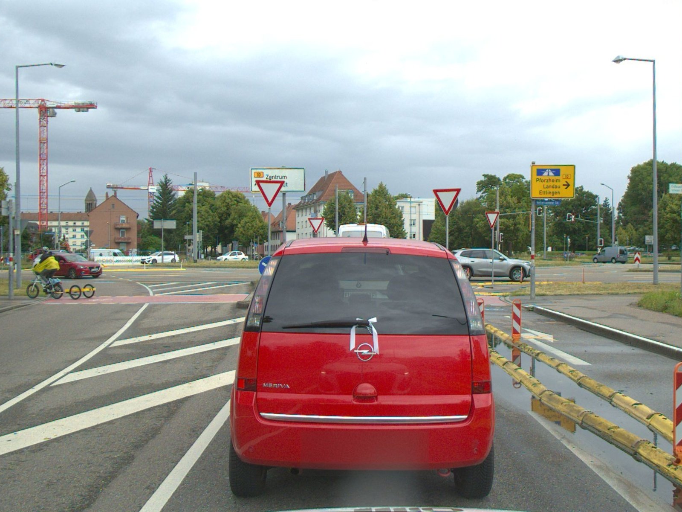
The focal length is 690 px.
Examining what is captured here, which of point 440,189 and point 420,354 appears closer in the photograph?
point 420,354

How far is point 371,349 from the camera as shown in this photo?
391 cm

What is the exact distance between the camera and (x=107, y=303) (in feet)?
77.3

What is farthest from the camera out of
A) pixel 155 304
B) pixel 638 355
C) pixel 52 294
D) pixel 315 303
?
pixel 52 294

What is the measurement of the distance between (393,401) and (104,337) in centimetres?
1083

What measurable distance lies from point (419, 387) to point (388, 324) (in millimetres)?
397

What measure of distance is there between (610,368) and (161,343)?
296 inches

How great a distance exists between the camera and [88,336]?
13.7m

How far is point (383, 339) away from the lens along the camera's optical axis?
390 cm

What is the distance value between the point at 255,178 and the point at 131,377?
1481cm

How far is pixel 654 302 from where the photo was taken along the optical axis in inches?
702

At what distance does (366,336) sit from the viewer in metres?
3.88

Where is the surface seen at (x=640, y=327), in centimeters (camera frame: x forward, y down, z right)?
(1357, 137, 602)

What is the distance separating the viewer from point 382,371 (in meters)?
3.90

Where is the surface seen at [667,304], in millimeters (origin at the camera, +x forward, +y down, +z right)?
(16708, 1154, 8073)

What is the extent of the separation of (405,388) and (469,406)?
398mm

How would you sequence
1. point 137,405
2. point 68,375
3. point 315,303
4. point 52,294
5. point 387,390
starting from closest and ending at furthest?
point 387,390, point 315,303, point 137,405, point 68,375, point 52,294

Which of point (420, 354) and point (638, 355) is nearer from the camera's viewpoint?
point (420, 354)

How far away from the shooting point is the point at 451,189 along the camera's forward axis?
62.5 feet

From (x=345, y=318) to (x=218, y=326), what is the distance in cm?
1128

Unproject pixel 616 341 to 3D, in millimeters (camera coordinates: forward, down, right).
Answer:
(12742, 1528, 5194)

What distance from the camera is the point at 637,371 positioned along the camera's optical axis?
9.19 meters
